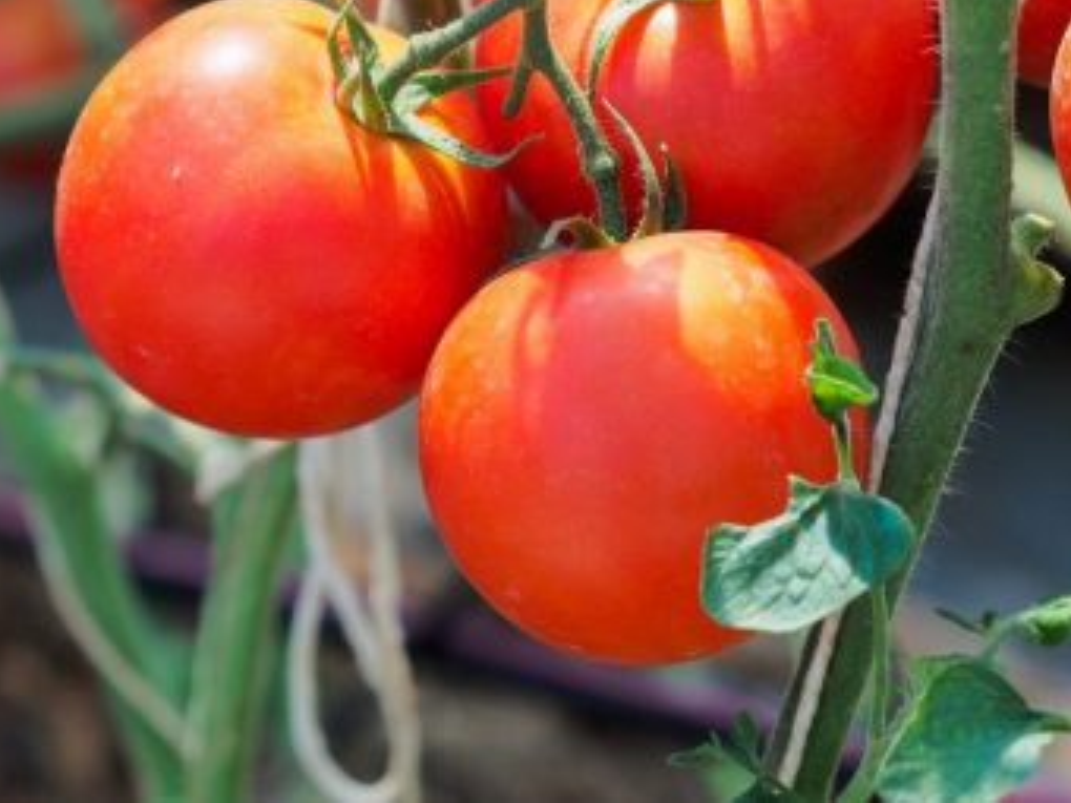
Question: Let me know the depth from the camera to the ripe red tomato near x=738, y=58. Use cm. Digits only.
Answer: 58.6

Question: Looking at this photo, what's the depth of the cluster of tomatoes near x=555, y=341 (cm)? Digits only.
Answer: 56.6

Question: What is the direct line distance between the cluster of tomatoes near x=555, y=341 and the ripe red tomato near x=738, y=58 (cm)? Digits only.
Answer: 5.5

